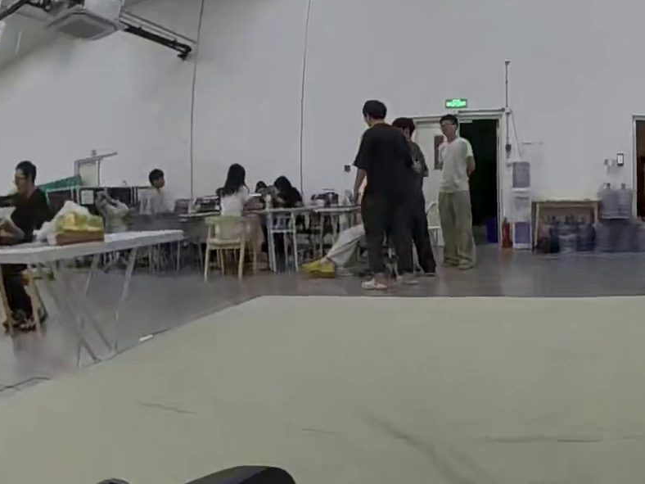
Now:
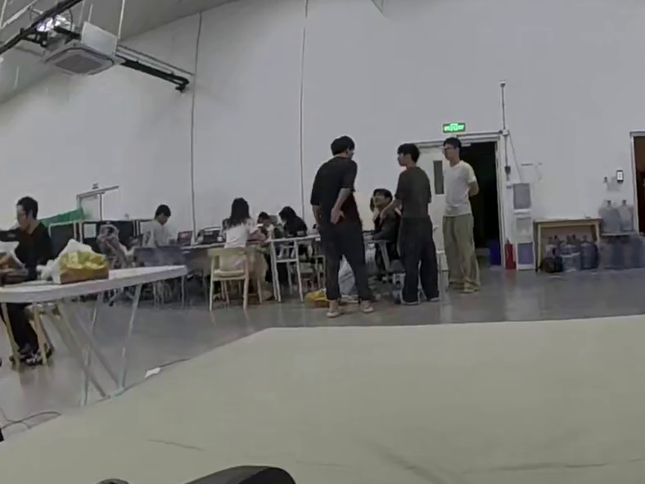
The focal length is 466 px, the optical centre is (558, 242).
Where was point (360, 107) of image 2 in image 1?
[363, 79]
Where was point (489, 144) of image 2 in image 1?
[491, 121]
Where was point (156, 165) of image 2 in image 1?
[155, 132]
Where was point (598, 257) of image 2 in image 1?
[595, 239]
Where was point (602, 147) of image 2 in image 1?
[604, 129]
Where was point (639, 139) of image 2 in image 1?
[641, 123]
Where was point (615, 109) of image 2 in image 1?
[618, 92]
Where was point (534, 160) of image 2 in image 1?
[535, 139]
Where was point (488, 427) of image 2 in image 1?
[482, 399]
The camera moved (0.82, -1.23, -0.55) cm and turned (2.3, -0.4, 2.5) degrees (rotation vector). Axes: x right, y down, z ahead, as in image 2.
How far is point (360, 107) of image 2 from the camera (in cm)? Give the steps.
Same point in image 1: (363, 79)
Lens distortion: too large to triangulate
Depth by eye ≈ 702.7 cm
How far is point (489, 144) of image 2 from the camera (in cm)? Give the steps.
Same point in image 1: (491, 121)
Lens distortion: small
Corrected for the turn = (491, 121) rotated by (-2.3, 0.4, -2.5) degrees = (490, 144)
Shift in x = 490 − 489 = 1 px, too small to triangulate
Depth by eye ≈ 726.9 cm
